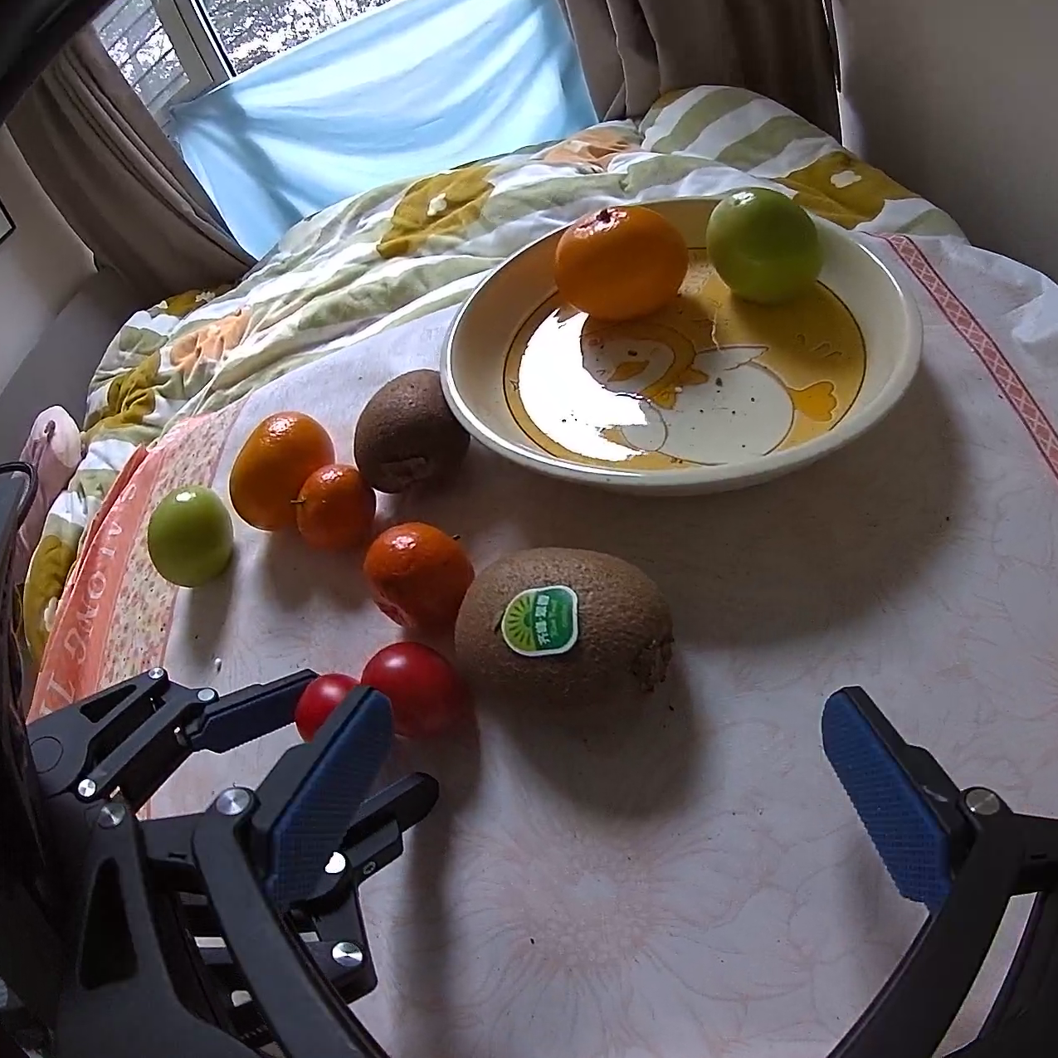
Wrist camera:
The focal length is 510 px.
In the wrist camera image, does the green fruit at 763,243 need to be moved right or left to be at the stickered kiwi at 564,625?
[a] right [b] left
[b] left
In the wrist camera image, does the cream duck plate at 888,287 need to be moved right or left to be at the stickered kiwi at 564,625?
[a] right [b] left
[b] left
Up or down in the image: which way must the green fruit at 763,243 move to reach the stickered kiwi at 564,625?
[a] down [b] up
[a] down
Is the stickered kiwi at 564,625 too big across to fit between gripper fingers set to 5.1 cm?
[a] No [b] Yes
[a] No
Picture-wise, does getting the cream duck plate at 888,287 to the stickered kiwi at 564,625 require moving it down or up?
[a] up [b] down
[b] down
